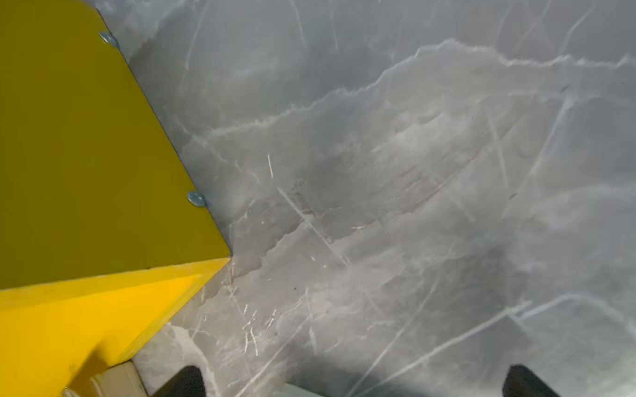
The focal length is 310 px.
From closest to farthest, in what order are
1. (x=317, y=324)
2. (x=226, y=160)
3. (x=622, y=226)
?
(x=622, y=226) → (x=317, y=324) → (x=226, y=160)

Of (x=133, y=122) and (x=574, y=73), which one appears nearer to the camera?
(x=574, y=73)

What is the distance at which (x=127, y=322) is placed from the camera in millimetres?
189

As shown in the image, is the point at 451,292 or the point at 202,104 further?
the point at 202,104

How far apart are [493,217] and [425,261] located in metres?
0.03

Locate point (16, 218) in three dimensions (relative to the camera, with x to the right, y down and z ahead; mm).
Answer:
(-92, 6, 108)

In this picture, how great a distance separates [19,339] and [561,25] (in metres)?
0.35

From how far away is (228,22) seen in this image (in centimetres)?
18.5

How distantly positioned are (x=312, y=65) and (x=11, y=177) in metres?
0.12

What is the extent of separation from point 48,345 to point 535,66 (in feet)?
1.02

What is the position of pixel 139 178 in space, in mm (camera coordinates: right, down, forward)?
(-83, -9, 159)

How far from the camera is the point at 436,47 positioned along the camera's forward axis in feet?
0.43

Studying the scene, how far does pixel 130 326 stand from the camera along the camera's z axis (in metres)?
0.19

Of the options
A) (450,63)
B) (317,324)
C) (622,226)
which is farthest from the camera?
(317,324)

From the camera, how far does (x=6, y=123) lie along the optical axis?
12.7 centimetres

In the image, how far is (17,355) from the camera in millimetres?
237

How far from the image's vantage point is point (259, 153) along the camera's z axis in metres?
0.17

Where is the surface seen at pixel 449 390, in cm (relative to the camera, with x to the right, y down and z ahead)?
(5.3, 7.2, 11.9)

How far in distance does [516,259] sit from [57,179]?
17.3 centimetres

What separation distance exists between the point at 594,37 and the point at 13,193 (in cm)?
20.4

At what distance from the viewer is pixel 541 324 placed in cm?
10.6

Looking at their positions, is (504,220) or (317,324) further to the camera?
(317,324)

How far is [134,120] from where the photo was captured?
0.614ft
